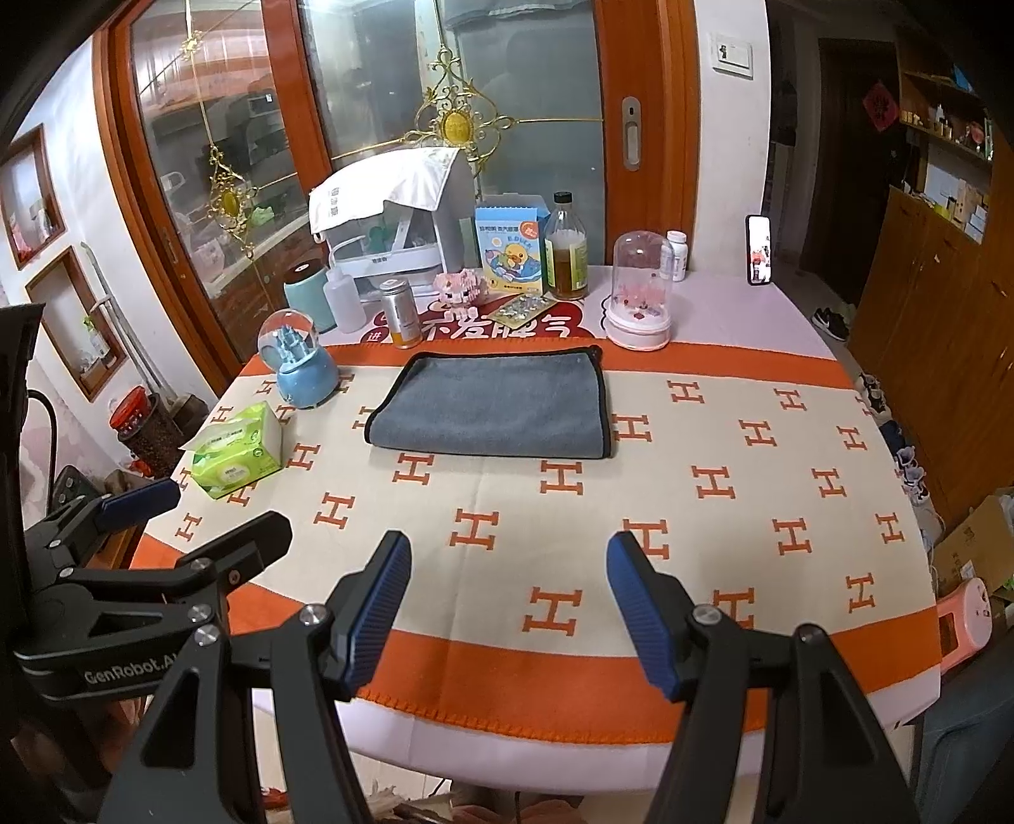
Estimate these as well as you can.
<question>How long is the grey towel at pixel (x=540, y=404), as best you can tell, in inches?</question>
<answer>11.6</answer>
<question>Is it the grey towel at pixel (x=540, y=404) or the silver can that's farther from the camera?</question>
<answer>silver can</answer>
